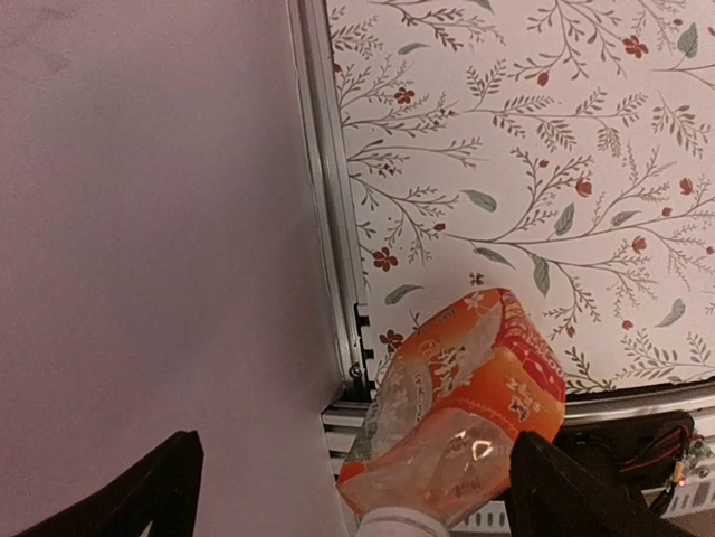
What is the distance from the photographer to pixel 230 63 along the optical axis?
0.828ft

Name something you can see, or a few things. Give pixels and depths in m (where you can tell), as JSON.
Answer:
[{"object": "squat orange-labelled bottle", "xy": [475, 386], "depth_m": 0.133}, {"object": "metal rail", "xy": [335, 224]}]

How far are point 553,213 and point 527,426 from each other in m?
0.160

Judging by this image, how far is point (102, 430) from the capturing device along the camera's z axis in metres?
0.144

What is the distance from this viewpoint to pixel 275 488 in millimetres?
260

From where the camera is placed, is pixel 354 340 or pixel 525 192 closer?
pixel 525 192

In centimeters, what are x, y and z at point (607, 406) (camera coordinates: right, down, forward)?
(19.1, 10.8, 23.0)

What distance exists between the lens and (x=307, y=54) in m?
0.302

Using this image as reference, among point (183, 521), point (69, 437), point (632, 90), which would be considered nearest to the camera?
point (183, 521)

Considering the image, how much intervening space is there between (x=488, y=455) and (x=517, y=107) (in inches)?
8.60

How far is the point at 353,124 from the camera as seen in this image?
28.0cm

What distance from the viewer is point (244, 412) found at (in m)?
0.243

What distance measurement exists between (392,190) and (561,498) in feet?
0.775

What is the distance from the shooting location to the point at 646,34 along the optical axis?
183 millimetres

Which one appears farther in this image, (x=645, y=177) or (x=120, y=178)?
(x=645, y=177)

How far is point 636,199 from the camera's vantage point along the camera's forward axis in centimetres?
20.8

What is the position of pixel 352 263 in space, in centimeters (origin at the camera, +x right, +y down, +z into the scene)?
(-0.1, 0.0, 30.8)

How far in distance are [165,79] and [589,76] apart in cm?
27.9
